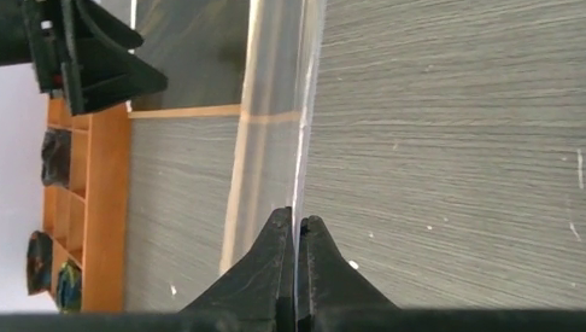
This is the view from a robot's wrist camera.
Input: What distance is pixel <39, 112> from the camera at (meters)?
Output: 0.829m.
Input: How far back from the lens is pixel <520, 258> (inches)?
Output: 9.2in.
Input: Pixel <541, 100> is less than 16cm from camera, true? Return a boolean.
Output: False
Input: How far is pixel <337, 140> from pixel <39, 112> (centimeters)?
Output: 65.4cm.
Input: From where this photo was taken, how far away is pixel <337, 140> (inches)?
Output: 13.3in.
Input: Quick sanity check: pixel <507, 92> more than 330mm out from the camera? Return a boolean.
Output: False
